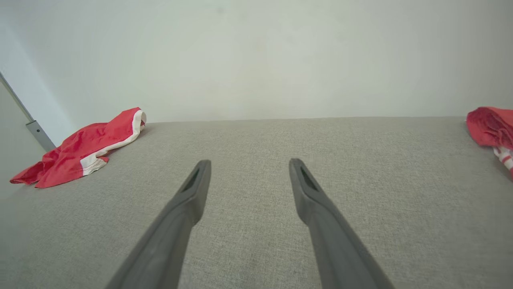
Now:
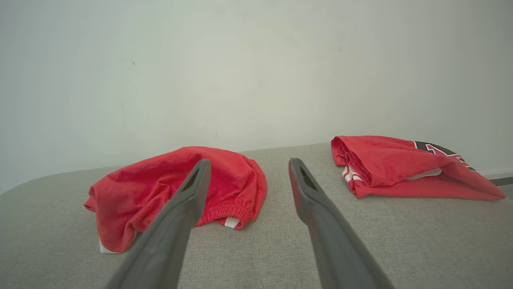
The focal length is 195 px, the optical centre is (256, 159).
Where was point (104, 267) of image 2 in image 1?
[206, 217]
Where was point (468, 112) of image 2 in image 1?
out of view
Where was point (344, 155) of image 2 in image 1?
[497, 133]
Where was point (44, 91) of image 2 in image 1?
[137, 42]
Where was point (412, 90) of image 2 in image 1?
out of view
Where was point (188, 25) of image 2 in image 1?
out of view
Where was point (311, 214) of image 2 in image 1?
on the gripper
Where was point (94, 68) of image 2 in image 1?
[183, 17]
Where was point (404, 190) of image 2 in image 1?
out of view
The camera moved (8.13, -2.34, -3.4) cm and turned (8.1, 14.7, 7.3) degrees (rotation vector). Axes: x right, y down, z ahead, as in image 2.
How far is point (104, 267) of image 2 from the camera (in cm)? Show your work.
In image 1: (206, 217)
Lens distortion: too large to triangulate
Depth ≈ 22.3 cm
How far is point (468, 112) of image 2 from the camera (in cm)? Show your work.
In image 1: out of view, so can't triangulate
Depth ≈ 55.6 cm
